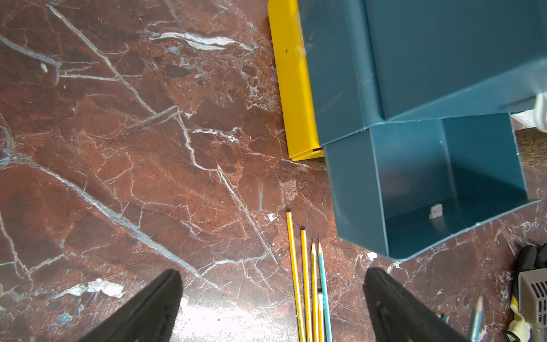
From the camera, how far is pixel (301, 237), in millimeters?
261

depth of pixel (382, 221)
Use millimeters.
136

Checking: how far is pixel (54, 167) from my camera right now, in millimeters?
189

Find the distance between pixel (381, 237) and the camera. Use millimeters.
138

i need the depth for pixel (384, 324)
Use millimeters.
80

